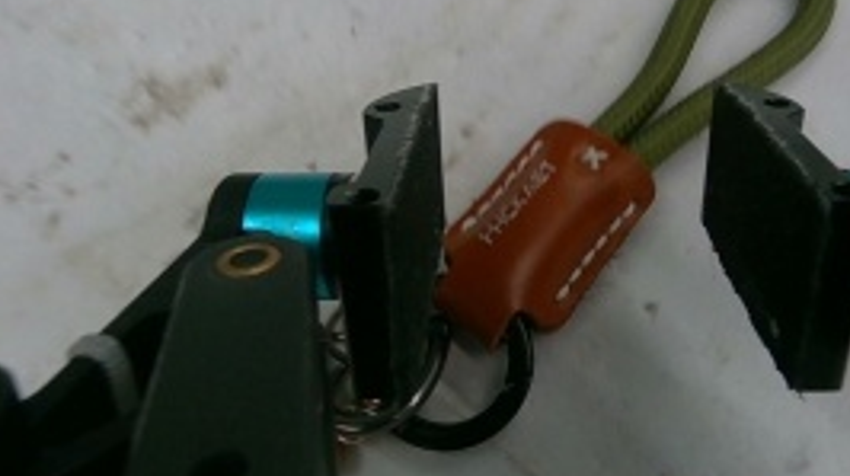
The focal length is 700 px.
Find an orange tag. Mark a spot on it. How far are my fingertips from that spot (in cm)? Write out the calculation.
Where the fingertips would meet: at (574, 218), depth: about 11.2 cm
Orange tag: at (541, 231), depth: about 11.0 cm
Ahead = object depth - fingertip depth = 11.0 - 11.2 = -0.2 cm
Right of the fingertips: about -0.5 cm
Down from the fingertips: about 0.2 cm
Distance = sqrt(ahead^2 + right^2 + down^2) = sqrt((-0.2)^2 + (-0.5)^2 + 0.2^2) = 0.6 cm
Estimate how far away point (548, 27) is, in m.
0.145
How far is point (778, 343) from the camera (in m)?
0.084
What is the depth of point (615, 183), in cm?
11.5
